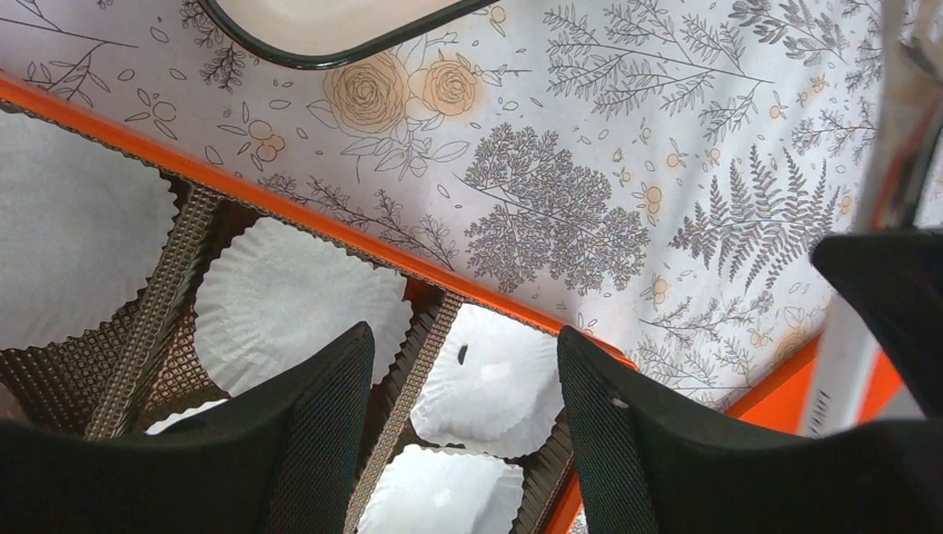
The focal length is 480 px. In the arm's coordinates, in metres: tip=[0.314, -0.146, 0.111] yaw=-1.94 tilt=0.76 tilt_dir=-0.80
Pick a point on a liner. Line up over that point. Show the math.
Liner: at (495, 378)
Where the gripper would land: (395, 272)
Offset right in the image ≈ 0.056 m
Offset up in the image ≈ -0.067 m
Image right, in the arm's axes = (cos(yaw), sin(yaw)) = (cos(-1.94), sin(-1.94)) = (-0.361, -0.933)
Image up, in the arm's axes = (-sin(yaw), cos(yaw)) = (0.933, -0.361)
Move = offset right * image right + offset up * image up = 0.056 * (-0.361, -0.933) + (-0.067) * (0.933, -0.361) = (-0.083, -0.028) m
Target = tip + move = (0.314, -0.146) + (-0.083, -0.028) = (0.231, -0.174) m
Length of the move = sqrt((-0.083)^2 + (-0.028)^2) = 0.088 m
Lined up already (within 0.02 m)? 0.088 >= 0.02, so no
